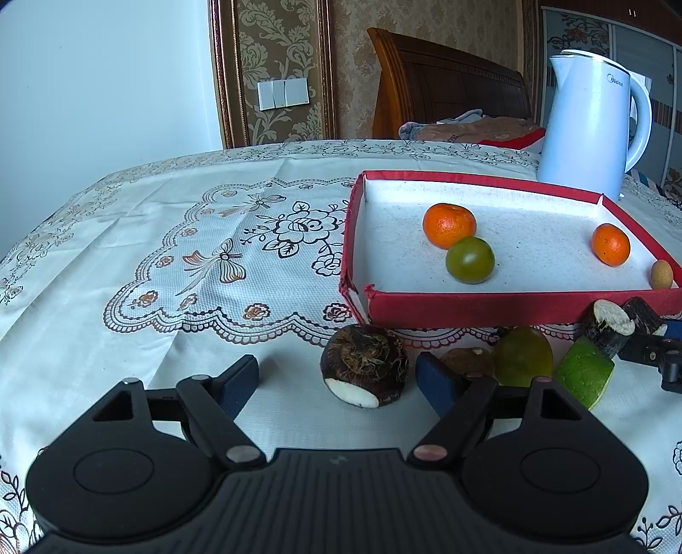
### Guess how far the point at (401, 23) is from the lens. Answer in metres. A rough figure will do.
1.02 metres

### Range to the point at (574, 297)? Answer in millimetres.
154 millimetres

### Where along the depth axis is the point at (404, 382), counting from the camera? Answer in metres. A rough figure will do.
0.14 metres

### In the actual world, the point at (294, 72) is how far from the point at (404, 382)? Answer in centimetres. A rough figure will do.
99 centimetres

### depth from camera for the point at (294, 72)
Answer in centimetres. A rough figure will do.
83 centimetres

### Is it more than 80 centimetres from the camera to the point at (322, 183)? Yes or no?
no

